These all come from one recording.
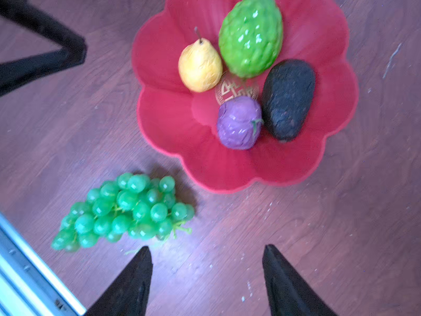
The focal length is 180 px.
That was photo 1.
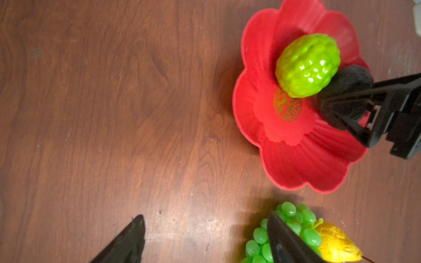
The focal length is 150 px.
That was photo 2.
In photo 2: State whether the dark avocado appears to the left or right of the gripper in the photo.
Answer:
right
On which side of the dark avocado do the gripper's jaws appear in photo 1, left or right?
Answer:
left
